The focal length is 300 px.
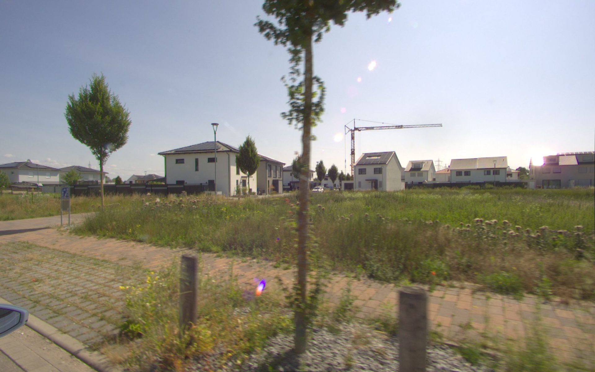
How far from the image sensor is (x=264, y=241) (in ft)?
21.7

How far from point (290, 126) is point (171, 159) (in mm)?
45867

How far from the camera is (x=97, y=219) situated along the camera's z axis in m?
10.3

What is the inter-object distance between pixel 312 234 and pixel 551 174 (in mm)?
96731

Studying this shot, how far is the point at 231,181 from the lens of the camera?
1645 inches

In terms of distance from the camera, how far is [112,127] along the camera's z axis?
1284 centimetres

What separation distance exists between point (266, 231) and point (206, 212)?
10.8ft

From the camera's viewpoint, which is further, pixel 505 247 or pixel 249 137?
pixel 249 137

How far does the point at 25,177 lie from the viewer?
69.5 meters

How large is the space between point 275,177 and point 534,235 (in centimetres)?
5545

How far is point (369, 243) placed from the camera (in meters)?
5.50

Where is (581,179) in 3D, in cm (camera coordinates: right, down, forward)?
(6988, -302, 7489)

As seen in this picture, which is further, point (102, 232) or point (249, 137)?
point (249, 137)

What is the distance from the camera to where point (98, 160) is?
42.5ft

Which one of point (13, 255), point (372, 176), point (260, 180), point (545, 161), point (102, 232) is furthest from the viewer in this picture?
point (545, 161)

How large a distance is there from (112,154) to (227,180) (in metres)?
28.5

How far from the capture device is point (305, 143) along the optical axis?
8.74 ft

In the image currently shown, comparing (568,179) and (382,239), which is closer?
(382,239)

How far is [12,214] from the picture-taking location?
1537cm

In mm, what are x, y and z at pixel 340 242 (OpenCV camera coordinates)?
(795, 914, 5716)

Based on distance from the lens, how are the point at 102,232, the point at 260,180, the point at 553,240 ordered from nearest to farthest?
the point at 553,240, the point at 102,232, the point at 260,180

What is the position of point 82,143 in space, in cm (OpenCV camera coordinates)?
(-898, -195, 1270)

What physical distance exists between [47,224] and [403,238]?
14.5 m
